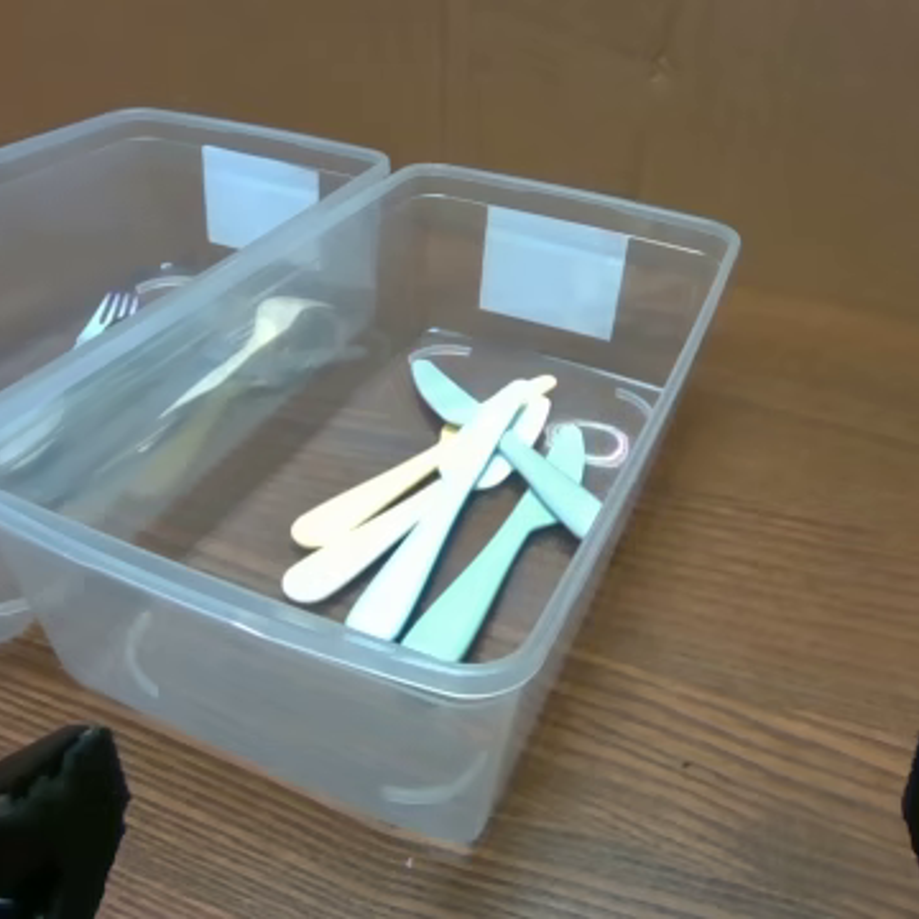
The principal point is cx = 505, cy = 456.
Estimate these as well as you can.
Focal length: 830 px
Estimate where the white label is relative to the camera in 3D, returning x, y, z in millimeters with axes x right, y down, z forward.
Answer:
(24, -105, 464)
